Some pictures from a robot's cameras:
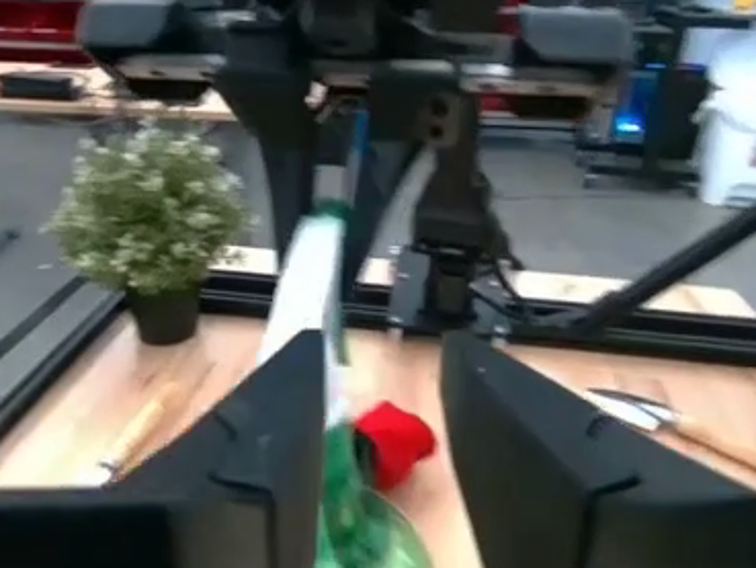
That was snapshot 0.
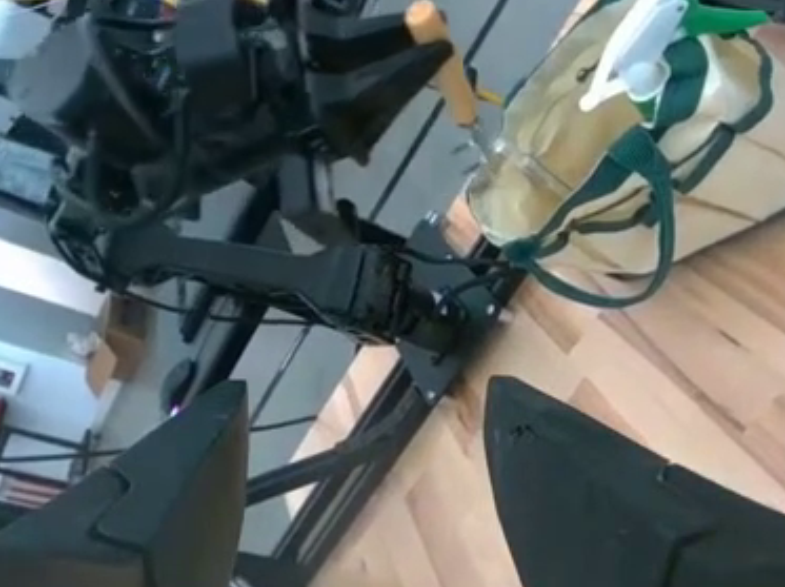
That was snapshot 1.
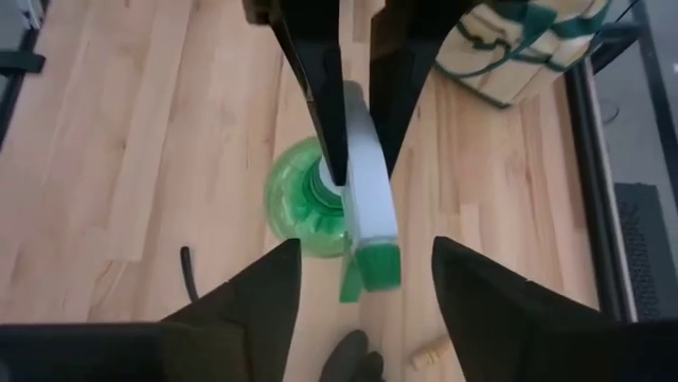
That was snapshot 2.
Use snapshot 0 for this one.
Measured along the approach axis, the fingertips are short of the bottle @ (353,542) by 7.1 cm.
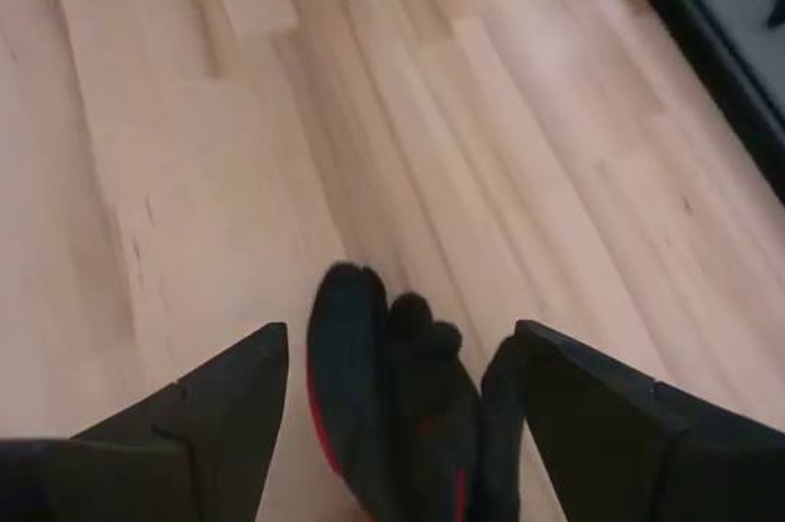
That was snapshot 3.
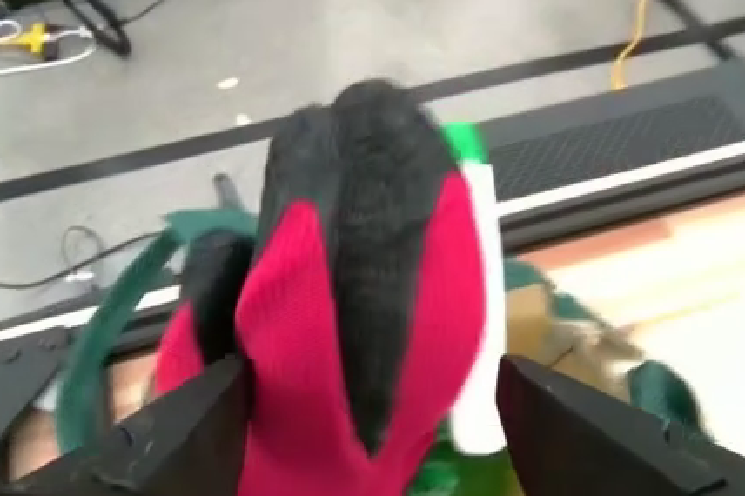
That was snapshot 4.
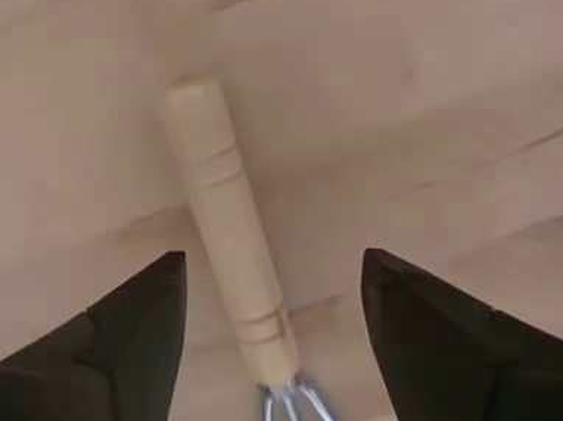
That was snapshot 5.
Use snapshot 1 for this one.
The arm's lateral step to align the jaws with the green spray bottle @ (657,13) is 18.6 cm right.
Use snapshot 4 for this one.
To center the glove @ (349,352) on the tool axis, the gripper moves 0.6 cm left and 0.9 cm up.
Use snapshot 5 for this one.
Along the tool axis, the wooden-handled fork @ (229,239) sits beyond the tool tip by 2.1 cm.
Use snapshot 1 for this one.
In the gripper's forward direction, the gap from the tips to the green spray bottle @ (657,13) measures 31.2 cm.
